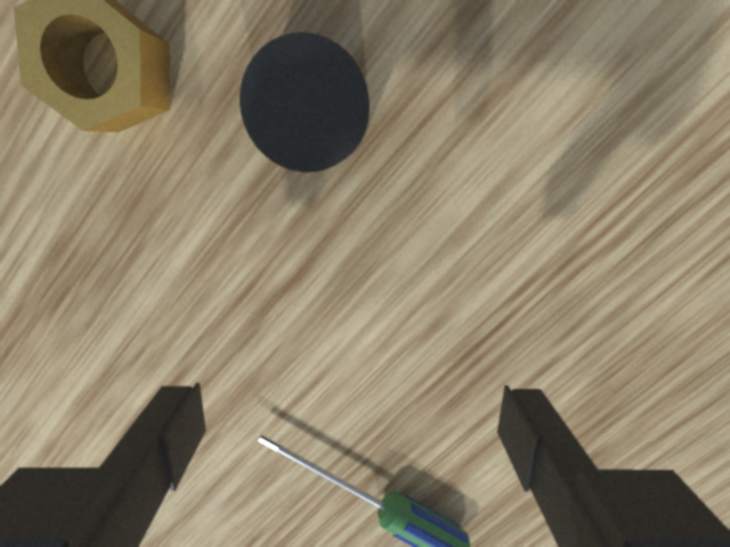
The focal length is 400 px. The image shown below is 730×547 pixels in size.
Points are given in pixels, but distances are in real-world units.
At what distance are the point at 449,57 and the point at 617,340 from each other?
13.9 cm

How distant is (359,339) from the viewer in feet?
0.592

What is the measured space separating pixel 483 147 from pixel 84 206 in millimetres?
160

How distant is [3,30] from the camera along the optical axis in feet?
0.472

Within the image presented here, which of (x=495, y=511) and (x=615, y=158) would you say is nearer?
(x=615, y=158)

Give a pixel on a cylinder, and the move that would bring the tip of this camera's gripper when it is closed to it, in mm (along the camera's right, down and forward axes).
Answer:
(305, 101), offset (-15, -94, 3)

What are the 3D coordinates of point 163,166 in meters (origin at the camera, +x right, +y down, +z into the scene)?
(-0.079, -0.042, 0.158)

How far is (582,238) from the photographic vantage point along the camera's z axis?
0.542 feet

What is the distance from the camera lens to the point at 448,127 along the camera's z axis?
0.153 metres

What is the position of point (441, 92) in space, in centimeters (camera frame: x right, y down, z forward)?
(2.8, -6.7, 14.9)

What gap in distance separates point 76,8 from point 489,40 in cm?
13.4

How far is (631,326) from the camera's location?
177 mm

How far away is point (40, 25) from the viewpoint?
0.125m

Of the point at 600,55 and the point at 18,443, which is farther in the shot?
the point at 18,443

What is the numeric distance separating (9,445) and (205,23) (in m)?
0.219

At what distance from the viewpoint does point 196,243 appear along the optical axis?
6.60 inches

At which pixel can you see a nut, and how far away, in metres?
(62, 66), 0.137 metres

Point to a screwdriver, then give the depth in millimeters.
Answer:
(394, 511), 192 millimeters

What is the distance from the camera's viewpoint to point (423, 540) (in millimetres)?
193
